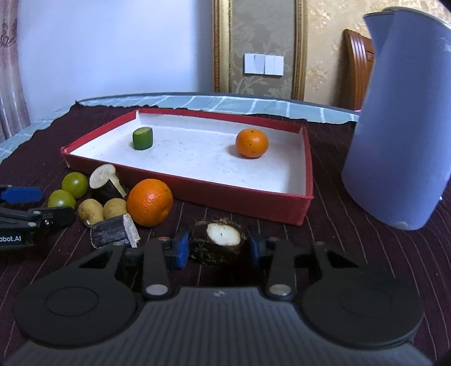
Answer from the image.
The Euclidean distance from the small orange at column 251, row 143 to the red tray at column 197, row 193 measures 10.9 centimetres.
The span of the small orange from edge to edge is 4.3 centimetres.
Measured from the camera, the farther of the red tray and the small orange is the small orange.
